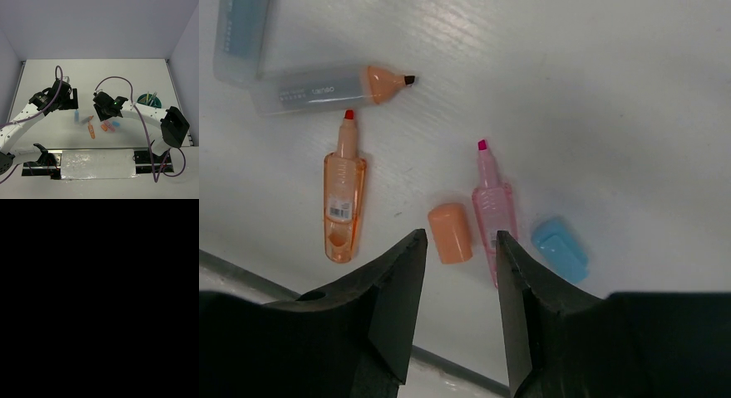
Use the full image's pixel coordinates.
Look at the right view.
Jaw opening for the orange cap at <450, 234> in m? 0.026 meters
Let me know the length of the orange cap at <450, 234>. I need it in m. 0.042 meters
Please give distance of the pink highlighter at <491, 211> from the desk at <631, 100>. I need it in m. 0.111 meters
